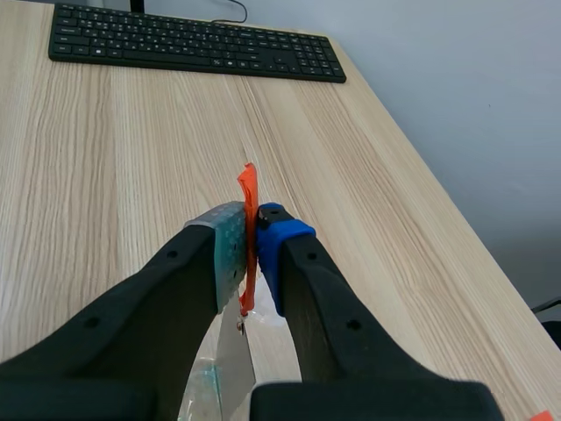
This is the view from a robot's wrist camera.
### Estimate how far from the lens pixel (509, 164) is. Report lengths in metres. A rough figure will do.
0.66 metres

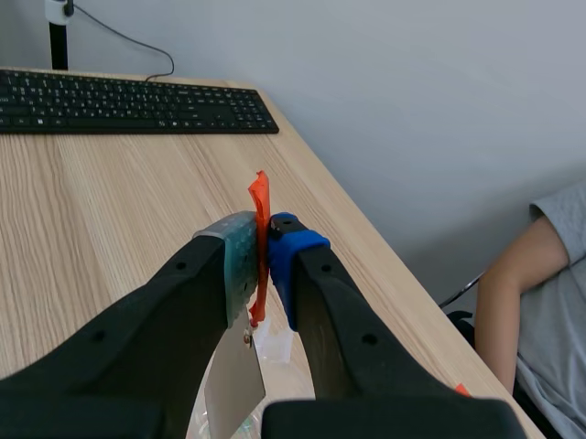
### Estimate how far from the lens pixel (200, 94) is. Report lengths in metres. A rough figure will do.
0.60 metres

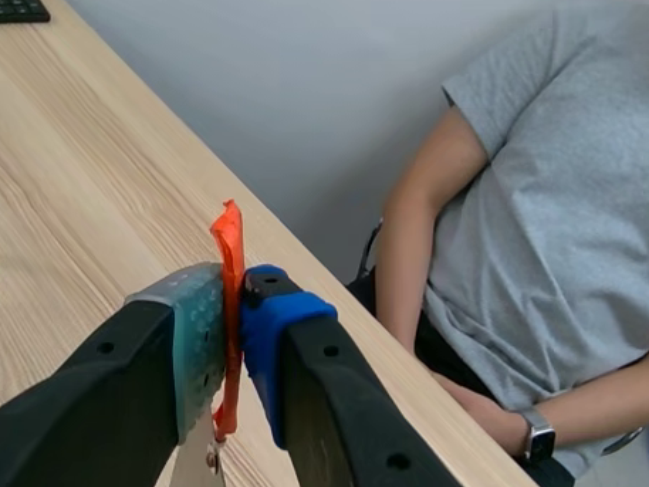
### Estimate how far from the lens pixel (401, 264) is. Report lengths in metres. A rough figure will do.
0.78 metres

